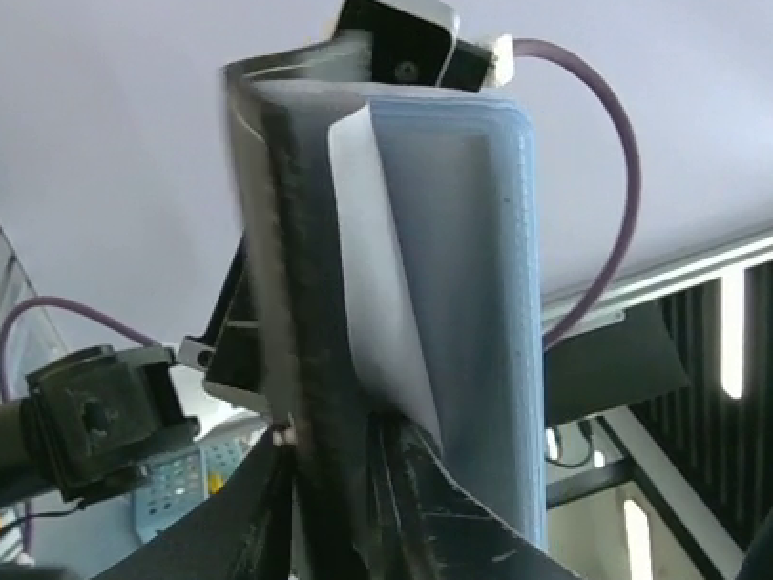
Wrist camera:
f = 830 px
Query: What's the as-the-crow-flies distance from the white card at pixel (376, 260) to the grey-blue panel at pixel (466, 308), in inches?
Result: 0.7 in.
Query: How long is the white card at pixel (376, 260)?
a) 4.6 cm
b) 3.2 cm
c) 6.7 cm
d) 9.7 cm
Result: a)
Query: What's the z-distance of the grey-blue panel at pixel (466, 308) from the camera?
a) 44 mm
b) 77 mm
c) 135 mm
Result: c)
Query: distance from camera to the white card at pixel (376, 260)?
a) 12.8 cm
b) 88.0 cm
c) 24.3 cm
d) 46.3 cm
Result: a)
